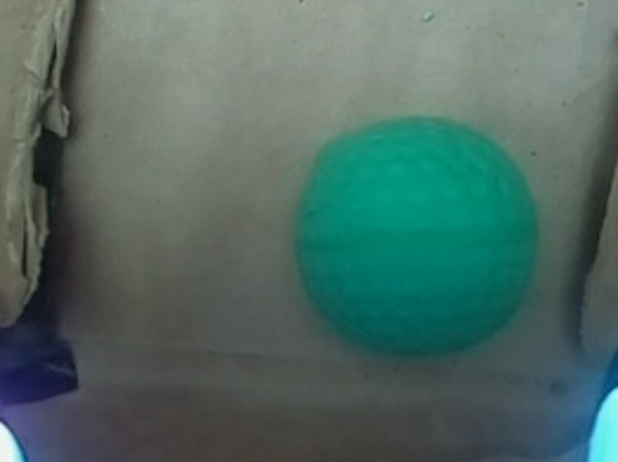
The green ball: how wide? 0.04 m
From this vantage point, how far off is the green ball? 0.11 m
